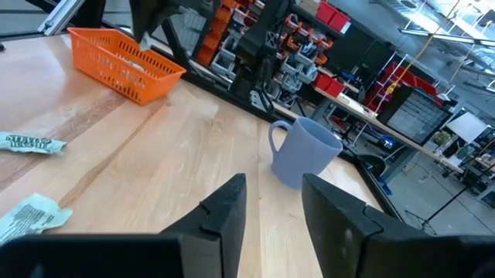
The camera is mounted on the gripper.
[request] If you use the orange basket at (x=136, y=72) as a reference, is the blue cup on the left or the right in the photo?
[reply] right
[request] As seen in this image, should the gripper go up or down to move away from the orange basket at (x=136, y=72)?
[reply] down
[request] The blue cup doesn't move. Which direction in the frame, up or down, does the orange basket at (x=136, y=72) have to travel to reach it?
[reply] down
